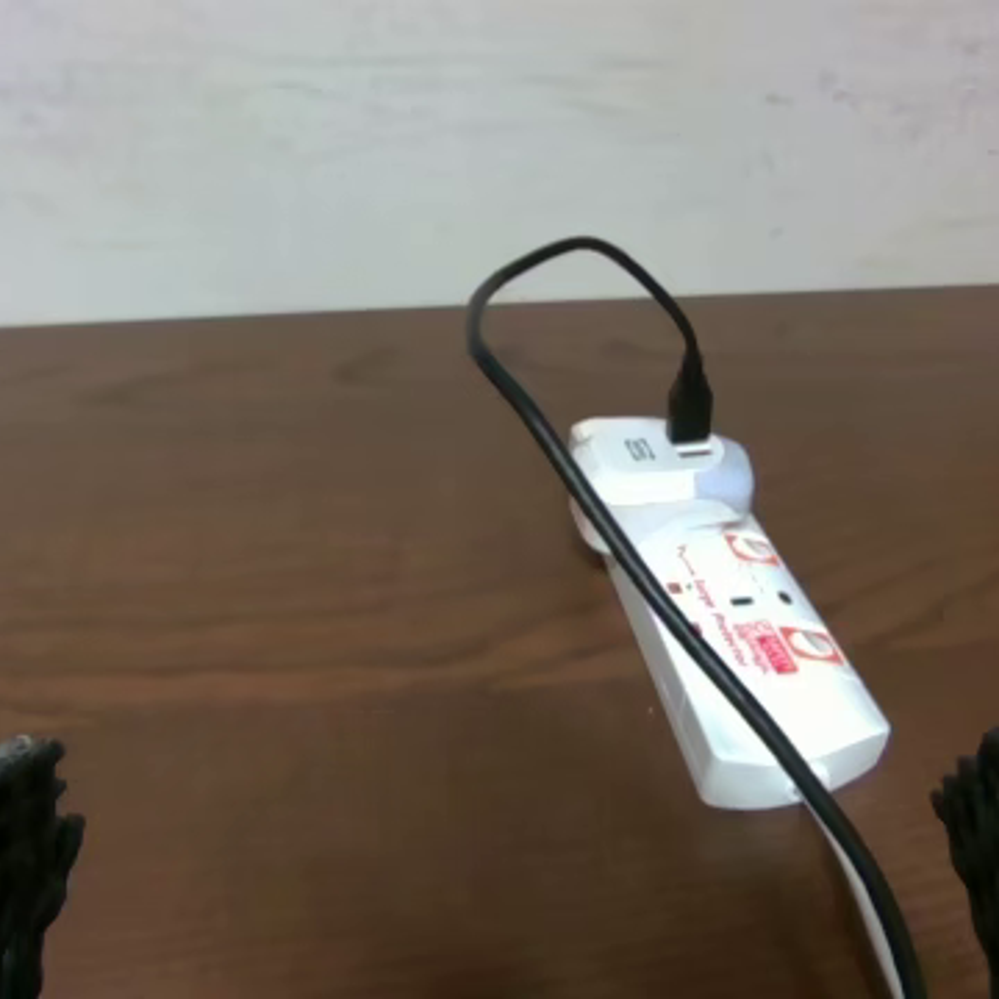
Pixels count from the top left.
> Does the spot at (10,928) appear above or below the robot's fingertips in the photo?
Below.
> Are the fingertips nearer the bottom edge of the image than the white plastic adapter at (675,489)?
Yes.
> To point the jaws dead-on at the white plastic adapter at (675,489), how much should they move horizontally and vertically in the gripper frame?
Right: 6.9 cm, then down: 7.0 cm.
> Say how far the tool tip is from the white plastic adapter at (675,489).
26.3 cm.
